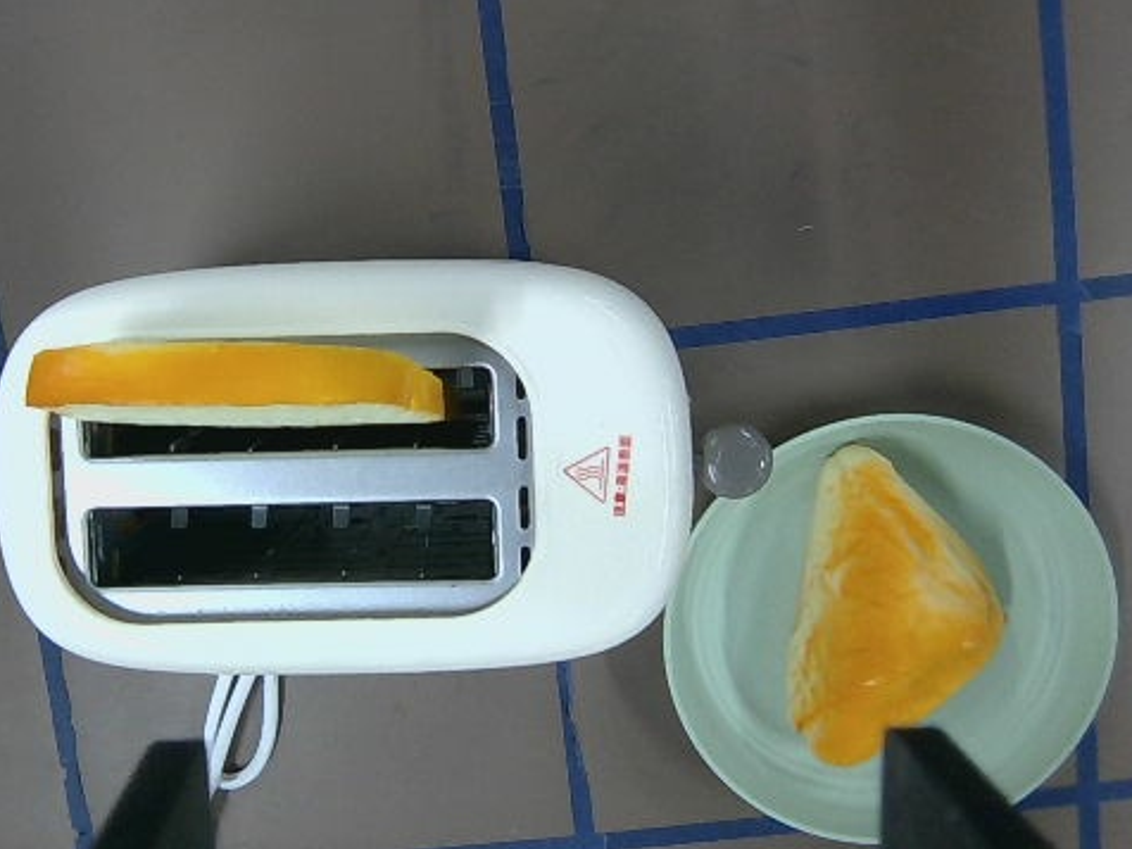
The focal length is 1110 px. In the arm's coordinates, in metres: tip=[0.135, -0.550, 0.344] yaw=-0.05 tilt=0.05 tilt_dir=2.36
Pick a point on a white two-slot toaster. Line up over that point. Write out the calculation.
White two-slot toaster: at (512, 533)
Going straight down, the gripper lands at: (520, 495)
Offset right in the picture ≈ -0.002 m
Offset up in the picture ≈ -0.012 m
Picture right, in the arm's axes = (cos(yaw), sin(yaw)) = (cos(-0.05), sin(-0.05)) = (0.999, -0.050)
Picture up, in the arm's axes = (-sin(yaw), cos(yaw)) = (0.050, 0.999)
Move = offset right × picture right + offset up × picture up = -0.002 × (0.999, -0.050) + (-0.012) × (0.050, 0.999) = (-0.003, -0.012) m
Target = tip + move = (0.135, -0.550) + (-0.003, -0.012) = (0.132, -0.562) m
Length of the move = √((-0.003)² + (-0.012)²) = 0.012 m
Already lined up (within 0.02 m)? 0.012 < 0.02, so yes
